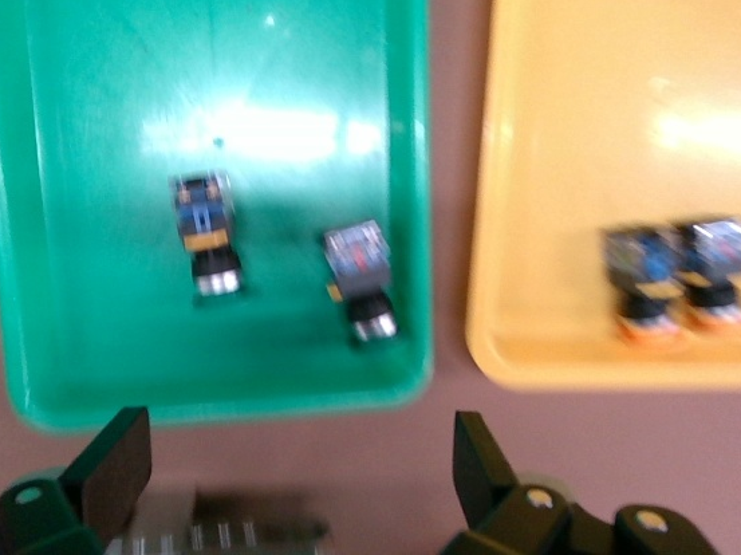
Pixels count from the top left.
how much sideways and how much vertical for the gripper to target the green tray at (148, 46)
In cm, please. left 10.3 centimeters, then up 15.5 centimeters
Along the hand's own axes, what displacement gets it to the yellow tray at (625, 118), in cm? right 20.3 centimeters, then up 11.6 centimeters, then forward 19.4 centimeters
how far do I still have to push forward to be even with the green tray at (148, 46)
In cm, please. 16.3 centimeters
